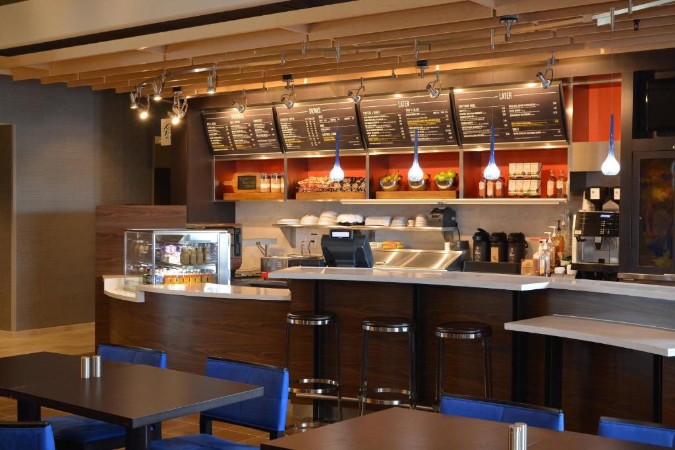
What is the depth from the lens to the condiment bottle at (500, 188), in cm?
720.3
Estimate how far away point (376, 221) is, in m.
7.828
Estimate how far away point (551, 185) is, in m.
6.934
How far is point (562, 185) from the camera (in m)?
6.852
